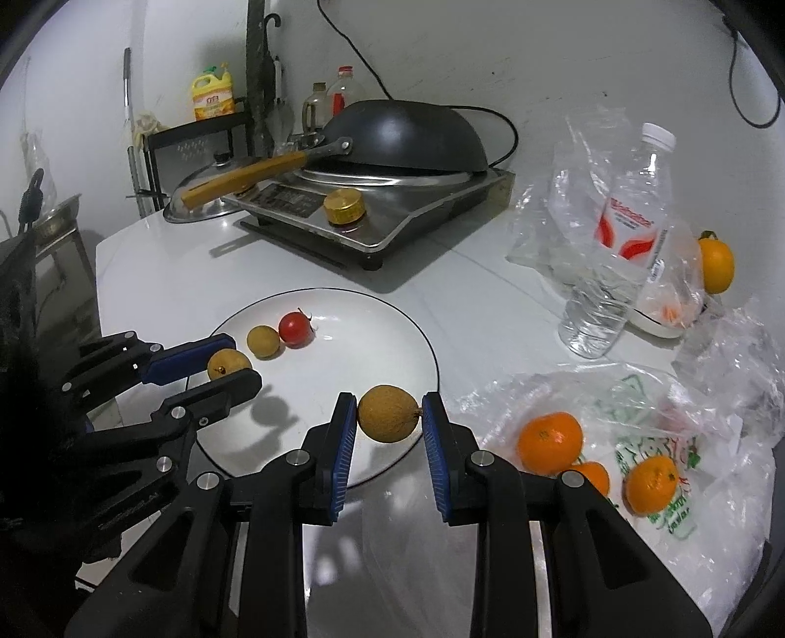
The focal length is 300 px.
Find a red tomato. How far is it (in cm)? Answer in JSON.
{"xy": [295, 331], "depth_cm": 22.8}
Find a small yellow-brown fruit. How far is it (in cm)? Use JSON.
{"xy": [388, 412], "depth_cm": 11.4}
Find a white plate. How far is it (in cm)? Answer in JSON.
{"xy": [366, 344], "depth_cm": 24.3}
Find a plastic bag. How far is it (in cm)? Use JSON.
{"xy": [633, 412], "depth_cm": 17.7}
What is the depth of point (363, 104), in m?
0.385
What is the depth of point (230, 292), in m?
0.307
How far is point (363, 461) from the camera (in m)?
0.166
